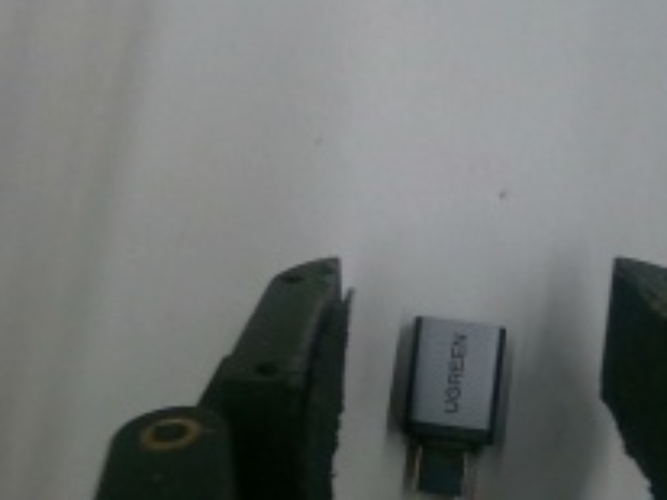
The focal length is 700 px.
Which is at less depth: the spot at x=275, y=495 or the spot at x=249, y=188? The spot at x=275, y=495.
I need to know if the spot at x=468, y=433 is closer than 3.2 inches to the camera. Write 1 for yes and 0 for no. 0
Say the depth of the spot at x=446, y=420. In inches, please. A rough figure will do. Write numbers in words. Four inches.
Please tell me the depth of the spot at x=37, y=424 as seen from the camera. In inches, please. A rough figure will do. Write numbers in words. Five inches.
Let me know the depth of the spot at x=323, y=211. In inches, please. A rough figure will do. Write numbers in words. Five inches.
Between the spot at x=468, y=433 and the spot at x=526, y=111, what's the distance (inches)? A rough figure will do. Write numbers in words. Two inches.
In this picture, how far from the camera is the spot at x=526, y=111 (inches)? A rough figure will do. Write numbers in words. Five inches.
